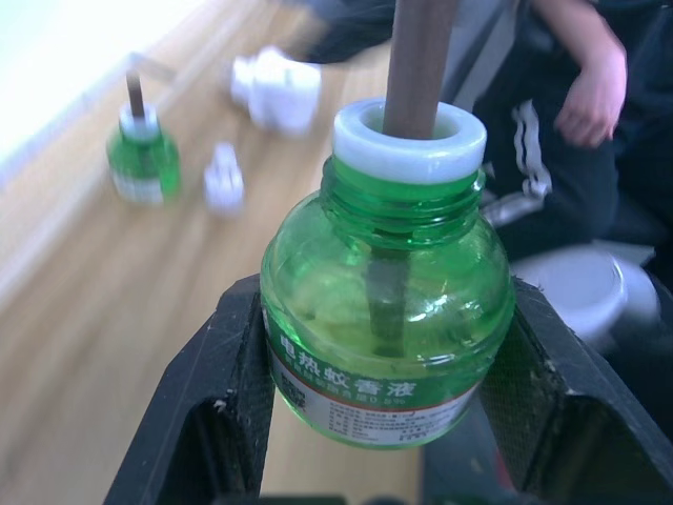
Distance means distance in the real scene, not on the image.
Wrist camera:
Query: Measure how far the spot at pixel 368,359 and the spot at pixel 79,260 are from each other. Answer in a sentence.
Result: Measured in 3D, the distance from the spot at pixel 368,359 to the spot at pixel 79,260 is 23.4 centimeters.
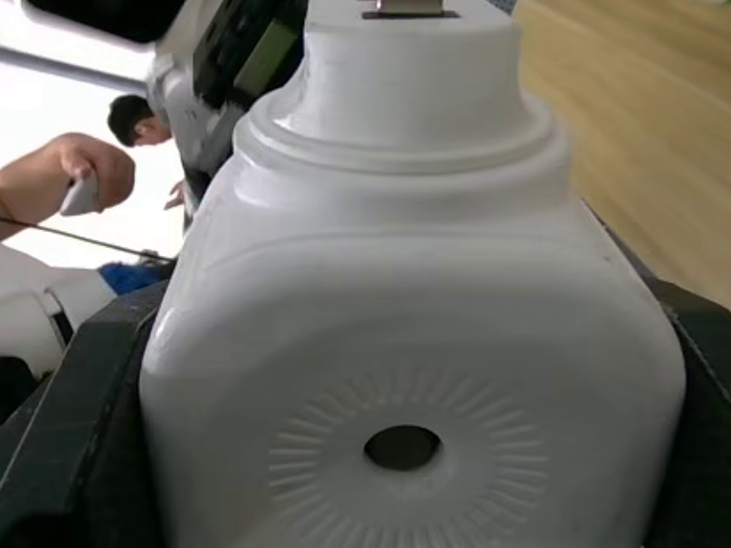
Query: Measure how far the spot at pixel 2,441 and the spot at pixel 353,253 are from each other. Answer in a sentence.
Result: Measured in 3D, the distance from the spot at pixel 2,441 to the spot at pixel 353,253 is 3.7 centimeters.
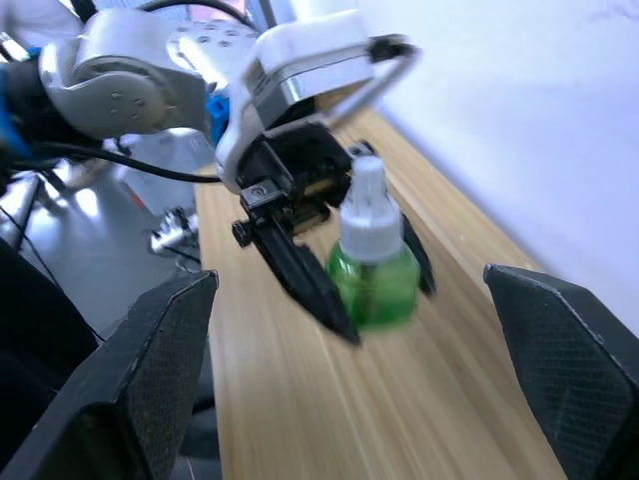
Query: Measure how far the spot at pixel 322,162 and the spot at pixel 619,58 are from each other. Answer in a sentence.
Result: Measured in 3D, the distance from the spot at pixel 322,162 to the spot at pixel 619,58 is 16.1 centimeters.
